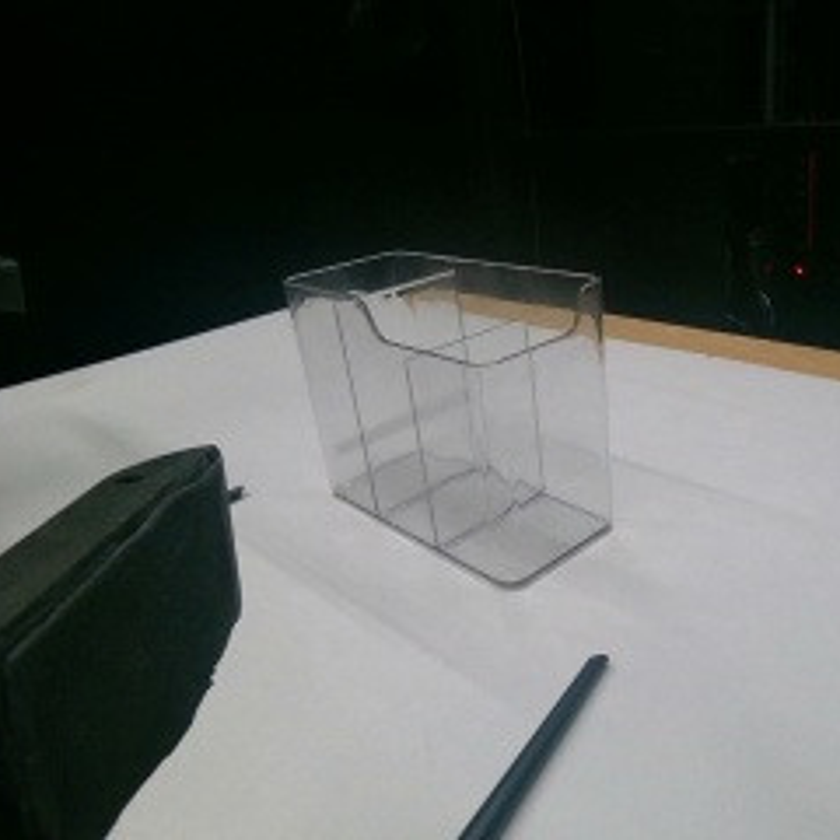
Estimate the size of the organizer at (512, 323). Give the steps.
Actual size ≈ 12.9 cm
Edge pixels: (442, 257), (458, 561)
Size in pixels = sqrt((458 - 442)^2 + (561 - 257)^2) = 304 px
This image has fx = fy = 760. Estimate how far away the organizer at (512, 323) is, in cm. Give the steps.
Depth = focal length * actual size / size in pixels = 760 * 12.9 / 304 = 32.2 cm
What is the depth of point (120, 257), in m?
0.747
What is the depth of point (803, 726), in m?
0.205
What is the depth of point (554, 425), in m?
0.265
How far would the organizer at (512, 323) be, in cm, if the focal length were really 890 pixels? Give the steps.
Depth = focal length * actual size / size in pixels = 890 * 12.9 / 304 = 37.8 cm
